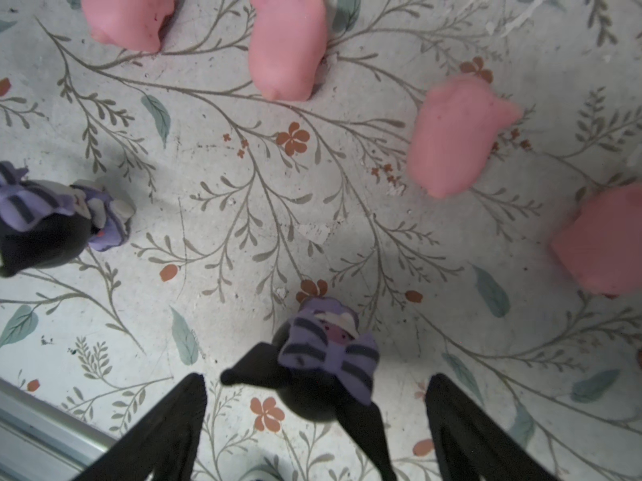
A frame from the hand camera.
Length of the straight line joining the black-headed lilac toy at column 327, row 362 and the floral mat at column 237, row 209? 8.6 cm.
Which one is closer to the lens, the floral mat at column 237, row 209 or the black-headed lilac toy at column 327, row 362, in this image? The black-headed lilac toy.
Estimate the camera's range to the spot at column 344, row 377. 7.9 cm.
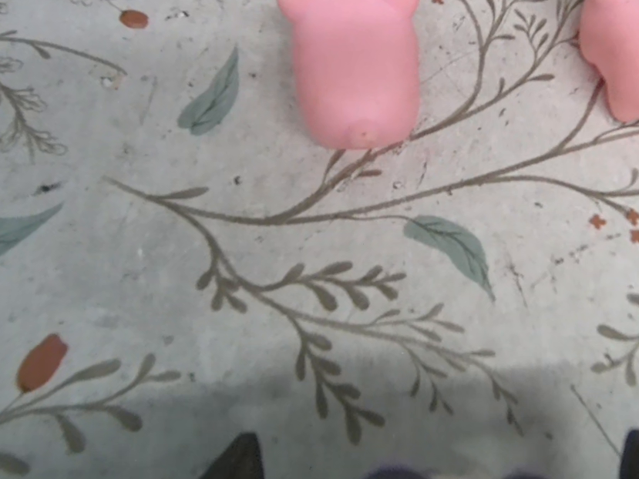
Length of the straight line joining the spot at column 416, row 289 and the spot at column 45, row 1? 12.7 cm.
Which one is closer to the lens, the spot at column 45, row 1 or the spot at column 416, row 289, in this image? The spot at column 416, row 289.
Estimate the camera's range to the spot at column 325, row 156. 13.6 cm.
